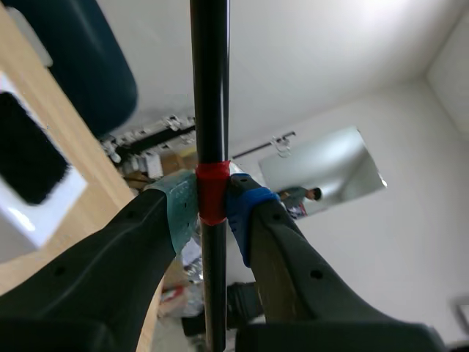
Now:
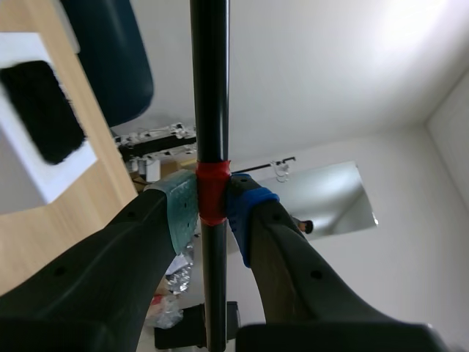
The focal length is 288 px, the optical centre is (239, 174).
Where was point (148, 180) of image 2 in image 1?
[150, 175]
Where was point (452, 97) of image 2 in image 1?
[449, 43]
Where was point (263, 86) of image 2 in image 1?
[252, 64]
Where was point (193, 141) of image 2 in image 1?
[189, 131]
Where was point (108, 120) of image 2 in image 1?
[97, 133]
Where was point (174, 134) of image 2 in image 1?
[169, 127]
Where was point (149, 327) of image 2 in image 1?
[175, 318]
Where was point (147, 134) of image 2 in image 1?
[142, 131]
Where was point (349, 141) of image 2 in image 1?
[348, 106]
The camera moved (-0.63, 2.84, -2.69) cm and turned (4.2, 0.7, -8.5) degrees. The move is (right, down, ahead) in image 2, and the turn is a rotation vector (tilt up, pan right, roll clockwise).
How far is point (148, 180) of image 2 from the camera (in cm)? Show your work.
In image 1: (150, 175)
Lens distortion: small
Corrected for the turn = (150, 175) rotated by (-4.2, -0.7, 8.5) degrees = (145, 183)
Parallax in x = 145 - 148 = -3 px, too small to triangulate
Estimated depth ~ 222.5 cm
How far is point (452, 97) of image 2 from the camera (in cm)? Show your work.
In image 1: (449, 43)
Lens distortion: small
Corrected for the turn = (449, 43) rotated by (-4.2, -0.7, 8.5) degrees = (453, 99)
Parallax in y = 99 - 97 = 2 px, too small to triangulate
Estimated depth ~ 237.2 cm
